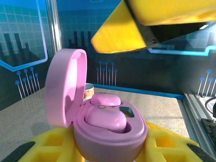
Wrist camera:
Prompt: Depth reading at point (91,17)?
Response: 68.3 cm

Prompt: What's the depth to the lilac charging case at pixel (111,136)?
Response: 5.9 cm

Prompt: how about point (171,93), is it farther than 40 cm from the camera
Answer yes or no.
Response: yes

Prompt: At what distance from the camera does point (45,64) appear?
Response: 74.4 cm

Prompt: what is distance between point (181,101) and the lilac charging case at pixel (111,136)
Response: 68.1 cm

